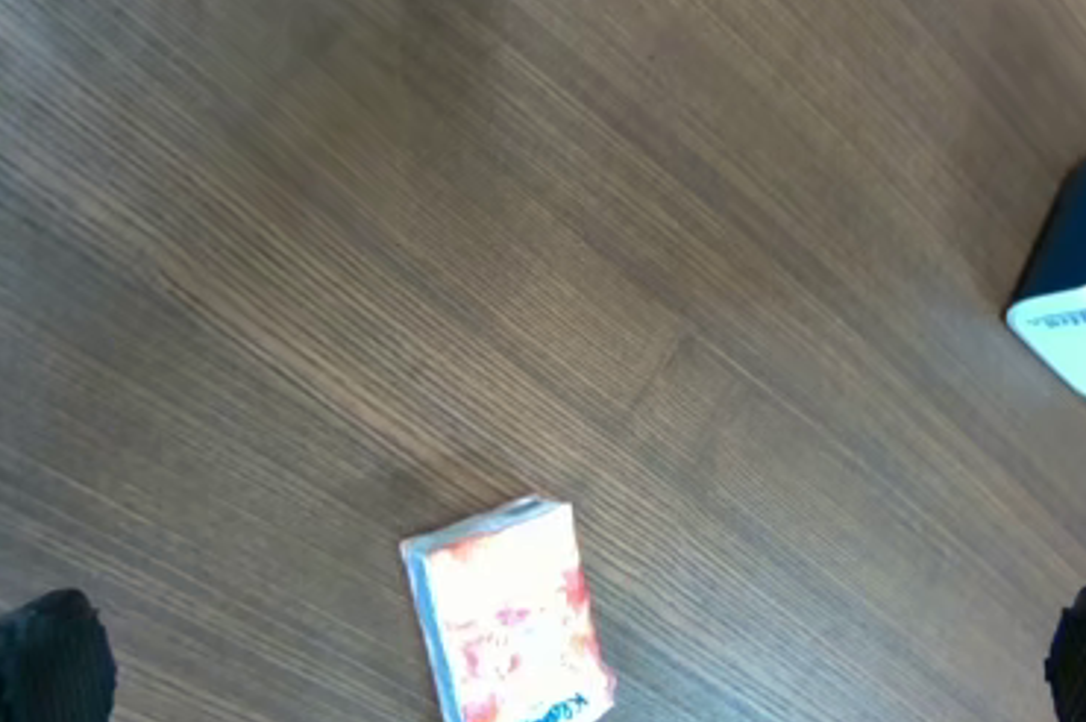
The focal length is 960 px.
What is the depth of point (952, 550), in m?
0.42
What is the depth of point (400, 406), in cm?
31.1
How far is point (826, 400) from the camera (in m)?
0.39
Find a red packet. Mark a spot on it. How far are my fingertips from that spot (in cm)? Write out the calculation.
Where the fingertips would meet: at (579, 641), depth ≈ 9.5 cm
Red packet: at (497, 576), depth ≈ 29.2 cm
Ahead = object depth - fingertip depth = 29.2 - 9.5 = 19.7 cm
Right of the fingertips ≈ -2.7 cm
Down from the fingertips ≈ 5.0 cm
Distance = sqrt(ahead^2 + right^2 + down^2) = sqrt(19.7^2 + (-2.7)^2 + 5.0^2) = 20.5 cm
